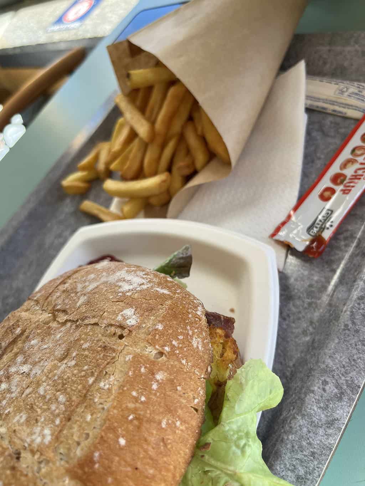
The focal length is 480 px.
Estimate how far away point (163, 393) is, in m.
0.203
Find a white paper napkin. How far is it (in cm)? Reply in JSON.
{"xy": [261, 170], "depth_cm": 32.0}
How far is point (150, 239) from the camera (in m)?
0.318
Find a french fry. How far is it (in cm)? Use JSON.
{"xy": [162, 127], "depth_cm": 31.3}
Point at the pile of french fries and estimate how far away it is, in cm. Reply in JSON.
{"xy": [149, 146], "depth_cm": 32.6}
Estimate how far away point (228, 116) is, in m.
0.305
